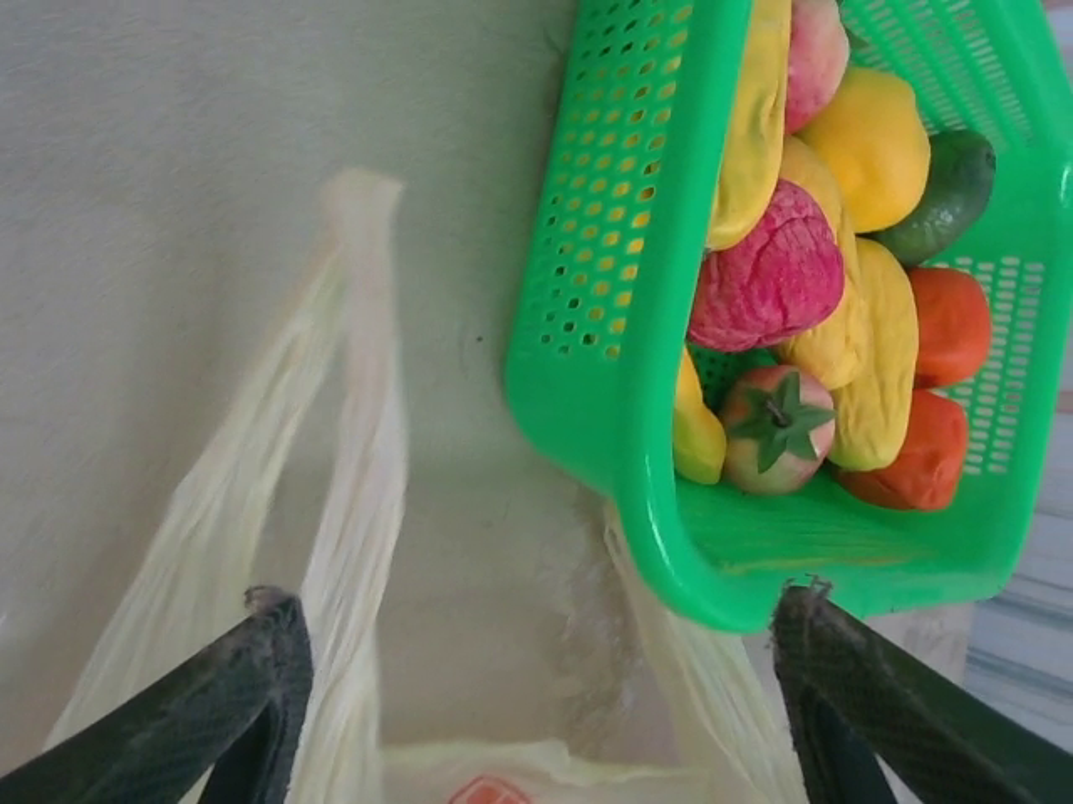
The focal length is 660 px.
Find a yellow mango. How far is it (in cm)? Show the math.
Pixel: (874, 402)
Edge pixels: (861, 469), (892, 255)
Apparent size = √((892 − 861)² + (469 − 255)²) = 216 px
True size ≈ 11.2 cm
Distance from the camera = focal length × true size ÷ apparent size = 660 × 11.2 ÷ 216 = 34.2 cm
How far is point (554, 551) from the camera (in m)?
0.264
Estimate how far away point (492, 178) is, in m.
0.224
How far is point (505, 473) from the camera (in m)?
0.243
